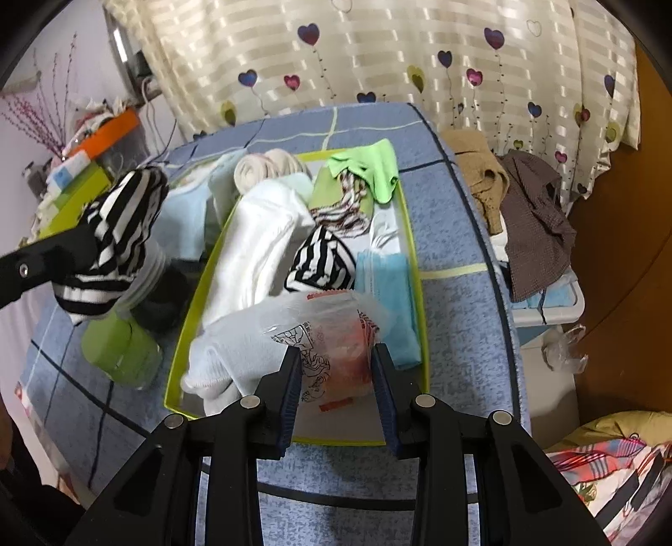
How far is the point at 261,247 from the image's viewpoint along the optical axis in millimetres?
169

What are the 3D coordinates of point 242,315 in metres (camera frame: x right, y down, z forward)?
(-0.049, 0.016, 0.129)

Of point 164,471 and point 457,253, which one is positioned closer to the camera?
point 164,471

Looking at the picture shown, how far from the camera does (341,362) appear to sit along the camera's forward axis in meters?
0.114

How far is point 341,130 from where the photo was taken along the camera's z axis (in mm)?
389

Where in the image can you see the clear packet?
[340,353]

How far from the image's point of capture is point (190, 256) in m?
0.199

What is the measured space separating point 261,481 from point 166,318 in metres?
0.154

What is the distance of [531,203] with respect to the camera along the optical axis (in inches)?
19.37

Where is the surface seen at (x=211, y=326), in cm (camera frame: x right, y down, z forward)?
(-6.7, 2.2, 12.8)

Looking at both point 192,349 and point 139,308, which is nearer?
point 192,349

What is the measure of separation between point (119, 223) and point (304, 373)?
0.350 feet

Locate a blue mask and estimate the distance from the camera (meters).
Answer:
(389, 294), 0.140 meters

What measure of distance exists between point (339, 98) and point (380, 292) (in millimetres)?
625

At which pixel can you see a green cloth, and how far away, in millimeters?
(370, 168), 219 millimeters

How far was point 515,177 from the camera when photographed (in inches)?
20.97

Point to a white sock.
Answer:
[261, 235]

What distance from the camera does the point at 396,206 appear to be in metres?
0.212

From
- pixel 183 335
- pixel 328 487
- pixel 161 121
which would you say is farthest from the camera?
pixel 161 121

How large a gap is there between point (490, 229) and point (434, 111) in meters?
0.341

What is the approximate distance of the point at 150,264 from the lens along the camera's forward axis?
0.165 metres
